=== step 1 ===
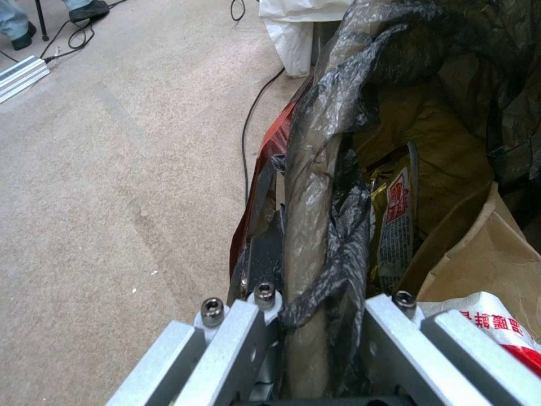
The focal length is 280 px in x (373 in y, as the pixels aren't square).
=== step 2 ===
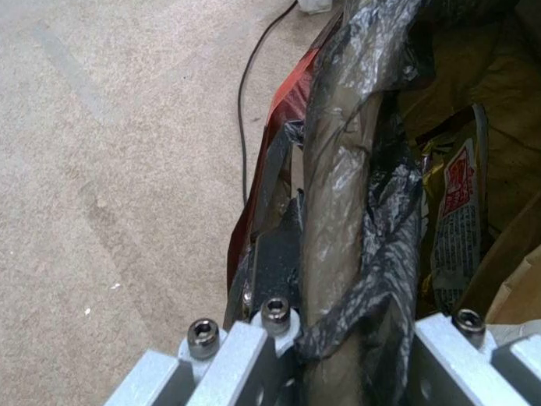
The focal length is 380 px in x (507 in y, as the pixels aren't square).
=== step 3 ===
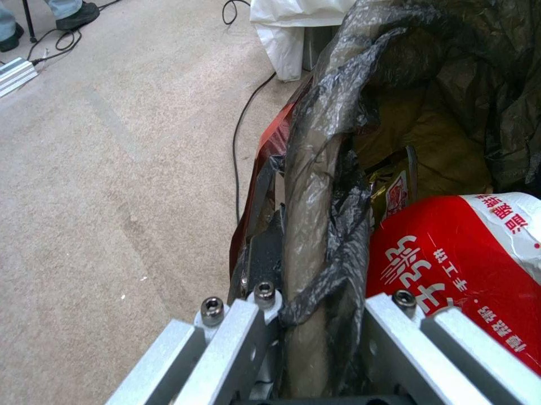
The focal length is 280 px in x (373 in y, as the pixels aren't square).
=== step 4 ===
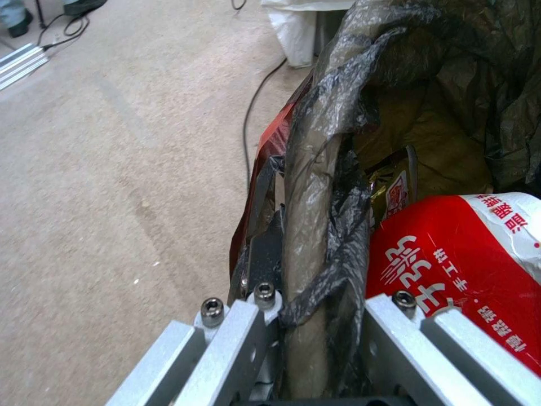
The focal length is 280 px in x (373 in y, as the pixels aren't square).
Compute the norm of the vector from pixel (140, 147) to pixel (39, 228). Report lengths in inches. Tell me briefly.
Straight line: 9.5 inches.

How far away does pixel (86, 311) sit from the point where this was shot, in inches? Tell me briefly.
Estimated at 17.5 inches.

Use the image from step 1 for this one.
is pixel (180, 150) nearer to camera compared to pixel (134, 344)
no

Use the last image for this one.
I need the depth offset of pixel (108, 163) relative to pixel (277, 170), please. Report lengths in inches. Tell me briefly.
by 19.5 inches

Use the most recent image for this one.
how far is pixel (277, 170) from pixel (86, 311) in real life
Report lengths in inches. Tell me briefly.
Straight line: 17.4 inches.

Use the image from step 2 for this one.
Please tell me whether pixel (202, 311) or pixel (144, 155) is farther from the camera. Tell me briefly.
Pixel (144, 155).

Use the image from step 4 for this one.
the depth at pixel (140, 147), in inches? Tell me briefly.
Around 26.5 inches.

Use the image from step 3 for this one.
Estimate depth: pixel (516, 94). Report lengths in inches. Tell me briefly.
I'd say 7.0 inches.

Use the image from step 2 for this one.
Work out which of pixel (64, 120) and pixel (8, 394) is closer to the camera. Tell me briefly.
The nearer one is pixel (8, 394).

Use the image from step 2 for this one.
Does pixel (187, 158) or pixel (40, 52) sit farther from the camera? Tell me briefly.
My answer is pixel (40, 52).

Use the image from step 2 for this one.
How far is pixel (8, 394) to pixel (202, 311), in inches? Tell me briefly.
Close to 8.6 inches.

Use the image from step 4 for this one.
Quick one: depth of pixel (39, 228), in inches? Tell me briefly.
I'd say 21.7 inches.

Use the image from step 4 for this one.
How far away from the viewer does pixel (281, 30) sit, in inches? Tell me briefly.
I'd say 26.8 inches.

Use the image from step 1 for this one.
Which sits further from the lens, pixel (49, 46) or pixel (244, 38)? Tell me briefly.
That's pixel (49, 46).

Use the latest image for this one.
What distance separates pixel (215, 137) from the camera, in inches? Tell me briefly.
Looks like 26.4 inches.

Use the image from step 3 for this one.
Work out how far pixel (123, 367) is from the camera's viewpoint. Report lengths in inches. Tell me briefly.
I'd estimate 15.7 inches.

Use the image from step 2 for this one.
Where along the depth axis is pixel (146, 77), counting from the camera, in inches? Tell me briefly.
29.6 inches.

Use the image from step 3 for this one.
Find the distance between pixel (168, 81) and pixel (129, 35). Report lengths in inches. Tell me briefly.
~17.0 inches

